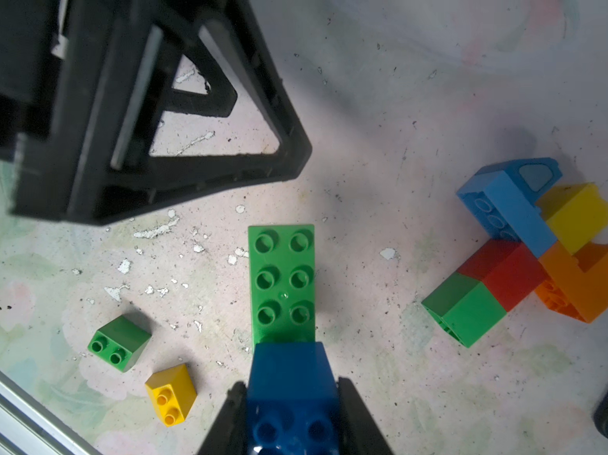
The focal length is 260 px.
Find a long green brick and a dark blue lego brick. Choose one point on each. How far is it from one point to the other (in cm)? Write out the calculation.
Long green brick: at (280, 245), depth ≈ 12.4 cm
Dark blue lego brick: at (291, 395), depth ≈ 8.4 cm
Gap across the image ≈ 4.4 cm
Depth gap = 12.4 − 8.4 = 4.0 cm
Total distance = √(gap across the image² + depth gap²) = √(4.4² + 4.0²) = 5.9 cm
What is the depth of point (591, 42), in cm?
21.1
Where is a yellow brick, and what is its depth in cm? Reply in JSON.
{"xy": [171, 392], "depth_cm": 20.9}
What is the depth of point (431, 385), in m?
0.24
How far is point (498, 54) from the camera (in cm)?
21.1
